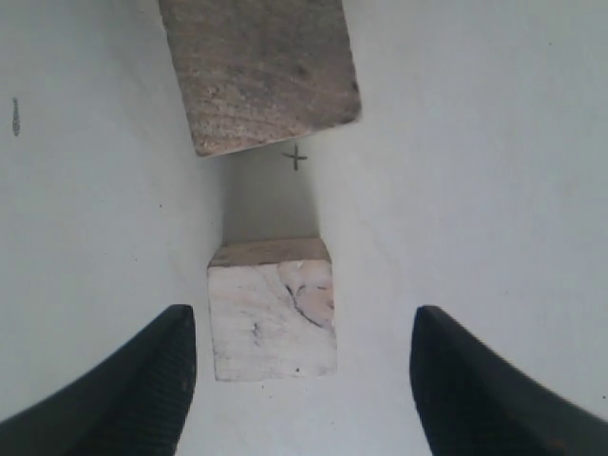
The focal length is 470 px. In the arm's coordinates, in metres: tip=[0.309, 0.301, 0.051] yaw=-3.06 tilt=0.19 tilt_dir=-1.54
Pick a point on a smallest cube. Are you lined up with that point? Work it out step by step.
Smallest cube: at (271, 287)
Going straight down, the gripper lands at: (298, 298)
Offset right in the image ≈ -0.009 m
Offset up in the image ≈ 0.003 m
Image right, in the arm's axes = (cos(yaw), sin(yaw)) = (cos(-3.06), sin(-3.06)) = (-0.997, -0.082)
Image up, in the arm's axes = (-sin(yaw), cos(yaw)) = (0.082, -0.997)
Move = offset right × image right + offset up × image up = -0.009 × (-0.997, -0.082) + 0.003 × (0.082, -0.997) = (0.009, -0.002) m
Target = tip + move = (0.309, 0.301) + (0.009, -0.002) = (0.318, 0.299) m
Length of the move = √(0.009² + (-0.002)²) = 0.009 m
Lined up (within 0.02 m)? 0.009 < 0.02, so yes
